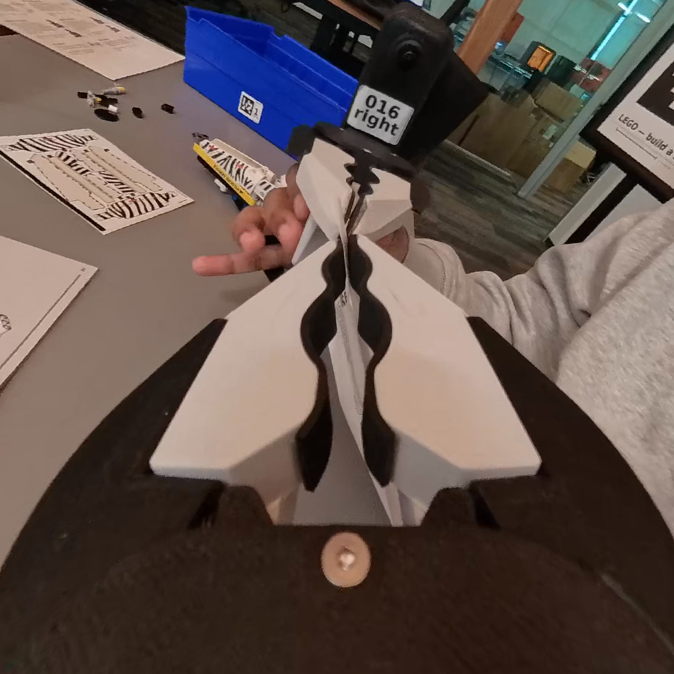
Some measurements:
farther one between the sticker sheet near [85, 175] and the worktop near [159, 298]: sticker sheet
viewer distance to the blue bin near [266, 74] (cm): 53.0
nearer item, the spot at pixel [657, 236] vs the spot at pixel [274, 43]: spot at pixel [657, 236]
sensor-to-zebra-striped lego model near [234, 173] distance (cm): 40.9
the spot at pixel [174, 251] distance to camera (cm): 35.9
